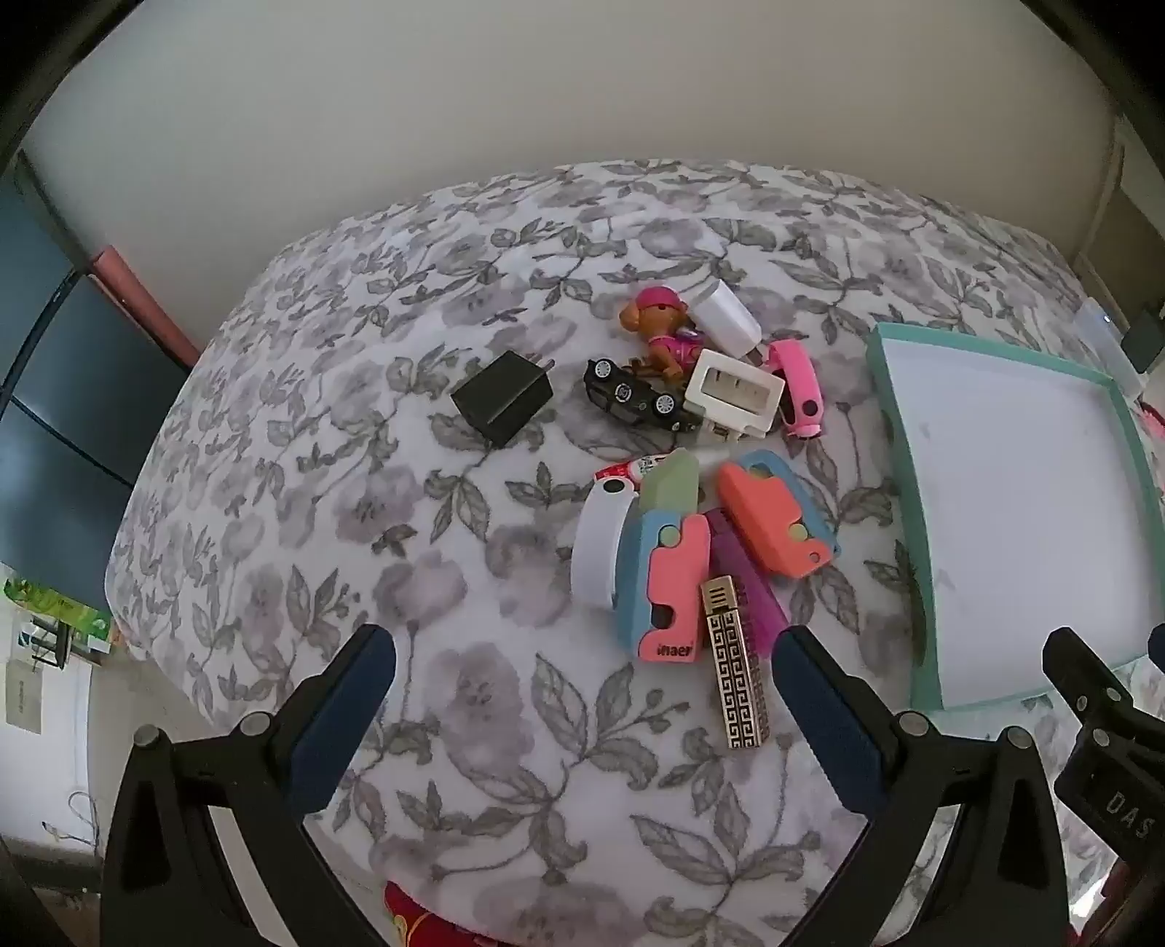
Q: Work out which of the gold patterned bar at pixel 736,663 and the black toy car at pixel 637,397 is closer to the camera.
A: The gold patterned bar.
Q: Which is the more distant of the pink watch at pixel 797,393 and the floral bedspread at pixel 306,452?
A: The floral bedspread.
Q: I want the one farther from the camera, the pink-and-blue cutter at pixel 662,583 or the black charger at pixel 503,401.
A: The black charger.
Q: What's the camera depth reading for the purple comb at pixel 742,583?
A: 20.1 cm.
